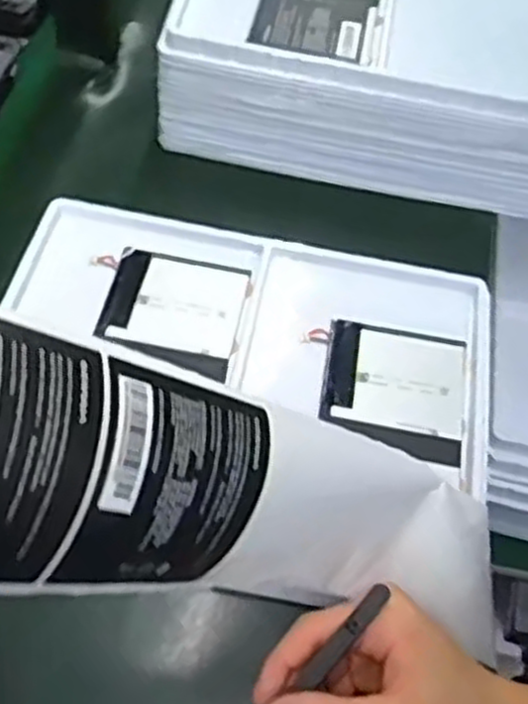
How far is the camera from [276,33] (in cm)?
60.1

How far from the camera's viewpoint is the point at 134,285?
0.547 meters

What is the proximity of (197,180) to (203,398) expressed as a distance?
39.5 cm

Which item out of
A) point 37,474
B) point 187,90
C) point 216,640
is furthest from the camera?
point 216,640

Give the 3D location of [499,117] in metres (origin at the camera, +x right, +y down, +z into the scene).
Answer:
(0.173, -0.171, 0.589)

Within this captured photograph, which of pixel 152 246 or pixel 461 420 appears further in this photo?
pixel 152 246

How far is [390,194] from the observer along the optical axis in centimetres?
66.0

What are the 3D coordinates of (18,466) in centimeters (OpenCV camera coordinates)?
(-6.9, 3.2, 22.2)

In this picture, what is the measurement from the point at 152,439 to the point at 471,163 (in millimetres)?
448

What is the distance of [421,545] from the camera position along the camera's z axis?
42.1 cm

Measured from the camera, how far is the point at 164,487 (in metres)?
0.266

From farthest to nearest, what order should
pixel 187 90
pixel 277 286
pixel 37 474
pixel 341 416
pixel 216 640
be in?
pixel 216 640 → pixel 187 90 → pixel 277 286 → pixel 341 416 → pixel 37 474

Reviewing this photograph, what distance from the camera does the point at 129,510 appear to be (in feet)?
0.832

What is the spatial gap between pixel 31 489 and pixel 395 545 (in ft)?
0.801

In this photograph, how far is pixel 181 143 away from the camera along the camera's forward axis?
25.59 inches

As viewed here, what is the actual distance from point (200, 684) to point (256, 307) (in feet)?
1.343

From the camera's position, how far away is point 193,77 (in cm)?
60.7

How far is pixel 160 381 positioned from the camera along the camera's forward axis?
271 mm

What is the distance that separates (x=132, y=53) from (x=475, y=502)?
486 millimetres

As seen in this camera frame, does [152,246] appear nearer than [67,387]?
No

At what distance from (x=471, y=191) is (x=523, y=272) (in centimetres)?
14.2

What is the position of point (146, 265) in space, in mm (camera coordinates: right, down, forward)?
(-83, -60, 559)

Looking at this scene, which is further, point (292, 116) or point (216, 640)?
point (216, 640)
